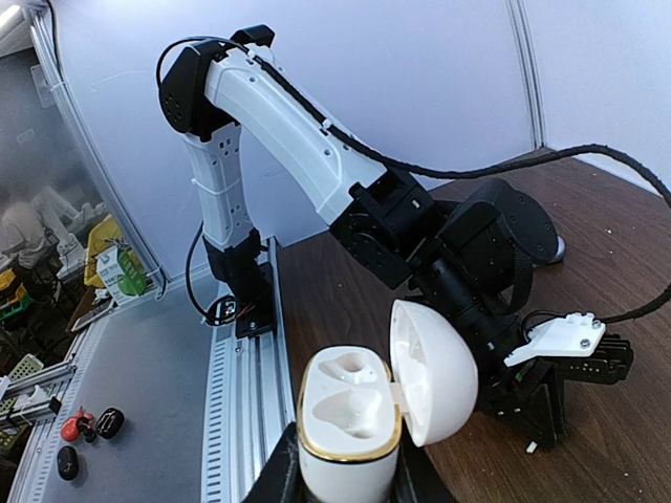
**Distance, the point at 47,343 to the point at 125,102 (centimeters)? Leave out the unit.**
301.4

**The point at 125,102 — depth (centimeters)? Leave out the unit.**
58.8

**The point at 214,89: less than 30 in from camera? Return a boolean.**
True

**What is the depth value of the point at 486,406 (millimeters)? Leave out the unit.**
263

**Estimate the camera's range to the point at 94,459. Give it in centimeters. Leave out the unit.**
37.9

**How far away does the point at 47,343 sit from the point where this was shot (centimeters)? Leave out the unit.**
234.3

